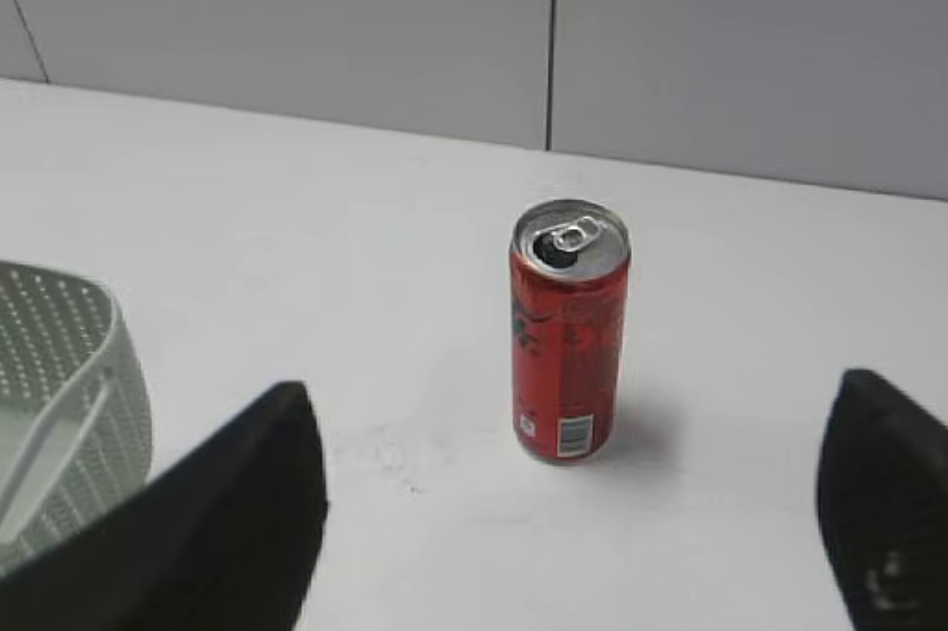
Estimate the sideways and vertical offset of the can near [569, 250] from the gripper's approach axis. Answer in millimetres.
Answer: 1 mm right / 85 mm down
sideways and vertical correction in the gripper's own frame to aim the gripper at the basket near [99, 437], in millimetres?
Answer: 169 mm left / 119 mm down
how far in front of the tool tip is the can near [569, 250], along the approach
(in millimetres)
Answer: 264 mm
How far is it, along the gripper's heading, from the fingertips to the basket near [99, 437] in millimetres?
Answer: 178 mm
